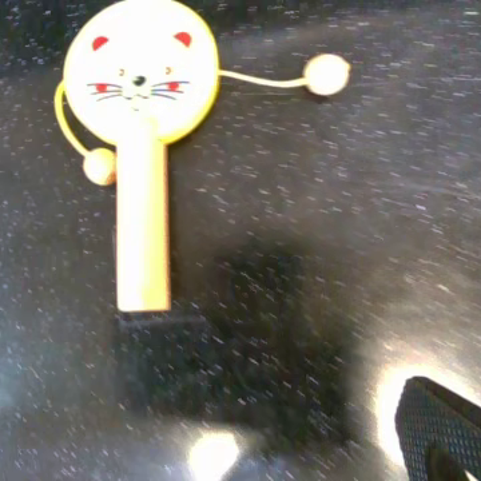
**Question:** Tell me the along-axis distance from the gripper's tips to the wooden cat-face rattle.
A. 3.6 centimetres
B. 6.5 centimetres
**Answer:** B. 6.5 centimetres

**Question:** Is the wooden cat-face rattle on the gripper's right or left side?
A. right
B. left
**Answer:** B. left

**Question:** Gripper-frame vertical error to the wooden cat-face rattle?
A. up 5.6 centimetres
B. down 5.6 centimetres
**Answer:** A. up 5.6 centimetres

